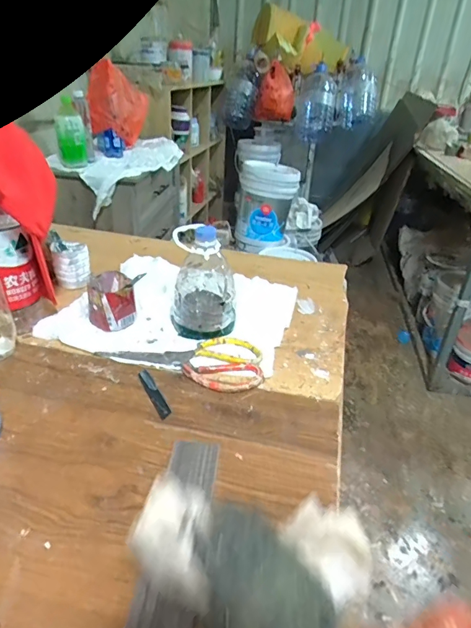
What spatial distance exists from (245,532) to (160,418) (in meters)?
0.202

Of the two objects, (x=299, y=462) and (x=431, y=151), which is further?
(x=431, y=151)

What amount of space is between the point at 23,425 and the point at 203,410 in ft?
0.707

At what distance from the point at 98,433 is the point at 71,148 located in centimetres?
125.9

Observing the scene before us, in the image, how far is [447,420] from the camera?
6.113 feet

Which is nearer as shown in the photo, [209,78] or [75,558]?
[75,558]

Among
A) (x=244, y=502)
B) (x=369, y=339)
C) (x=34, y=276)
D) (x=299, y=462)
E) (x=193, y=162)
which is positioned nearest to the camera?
(x=244, y=502)

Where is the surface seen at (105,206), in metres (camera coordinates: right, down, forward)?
(-0.453, -0.375, 1.490)

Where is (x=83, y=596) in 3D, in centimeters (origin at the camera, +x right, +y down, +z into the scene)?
(-12.4, 23.1, 34.9)

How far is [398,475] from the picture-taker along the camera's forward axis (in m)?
1.554

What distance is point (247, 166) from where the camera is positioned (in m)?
2.113

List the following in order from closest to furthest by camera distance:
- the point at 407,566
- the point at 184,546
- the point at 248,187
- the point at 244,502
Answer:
the point at 184,546
the point at 244,502
the point at 407,566
the point at 248,187

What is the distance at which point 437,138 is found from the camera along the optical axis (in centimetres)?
220.9

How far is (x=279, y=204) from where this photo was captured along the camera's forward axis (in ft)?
7.103

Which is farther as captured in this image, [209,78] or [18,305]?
[209,78]

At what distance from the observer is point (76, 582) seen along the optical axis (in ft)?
1.178

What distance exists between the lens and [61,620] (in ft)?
1.096

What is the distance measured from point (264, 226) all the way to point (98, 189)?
994mm

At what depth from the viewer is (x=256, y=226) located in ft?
7.368

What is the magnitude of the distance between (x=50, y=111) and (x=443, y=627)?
6.386 feet

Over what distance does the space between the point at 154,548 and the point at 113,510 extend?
0.108 m

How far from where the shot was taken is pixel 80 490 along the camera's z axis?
17.19 inches

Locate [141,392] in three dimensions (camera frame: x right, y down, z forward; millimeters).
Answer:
(-125, 105, 568)
